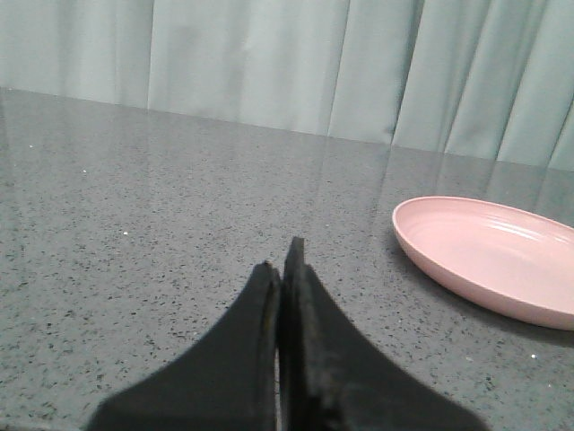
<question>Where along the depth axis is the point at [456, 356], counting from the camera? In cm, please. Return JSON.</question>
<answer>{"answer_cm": 26.0}</answer>
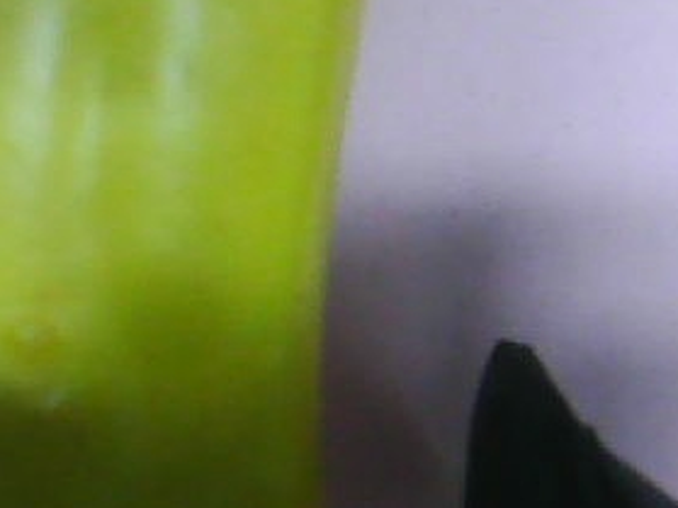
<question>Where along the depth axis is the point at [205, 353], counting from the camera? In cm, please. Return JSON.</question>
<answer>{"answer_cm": 8.5}</answer>
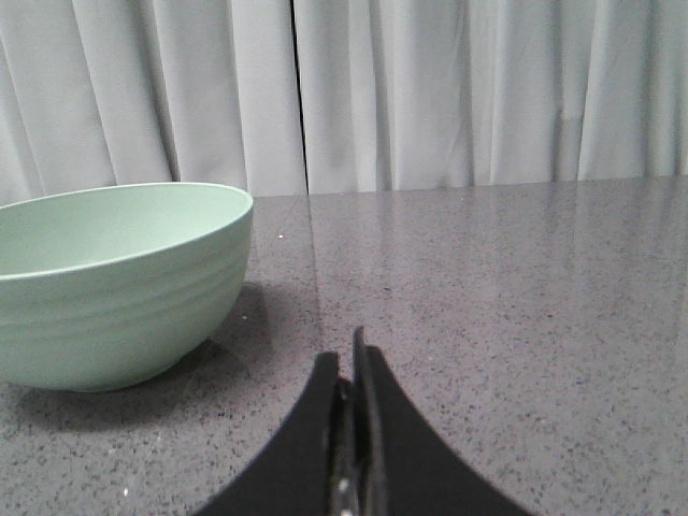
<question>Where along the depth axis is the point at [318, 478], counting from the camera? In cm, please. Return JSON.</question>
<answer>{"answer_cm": 6.8}</answer>
